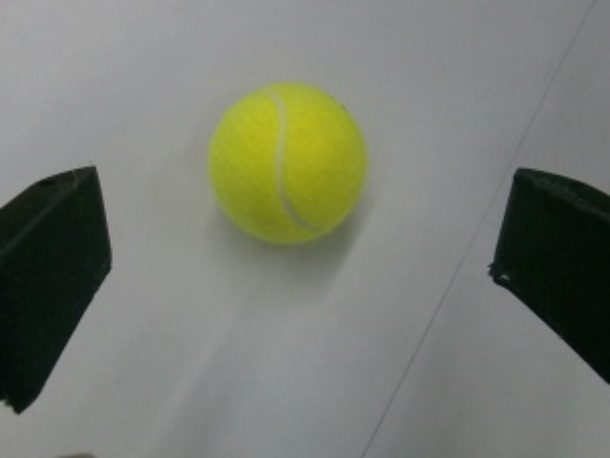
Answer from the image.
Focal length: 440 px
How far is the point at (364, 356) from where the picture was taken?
Relative to the camera, the point at (364, 356) sits at a depth of 7.6 inches.
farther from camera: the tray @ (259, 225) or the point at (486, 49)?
I can't tell, because I don't see any tray.
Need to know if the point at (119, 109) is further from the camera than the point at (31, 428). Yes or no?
yes
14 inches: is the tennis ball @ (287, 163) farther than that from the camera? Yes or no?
no
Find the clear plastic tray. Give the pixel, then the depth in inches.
This image doesn't seem to have a clear plastic tray in it.
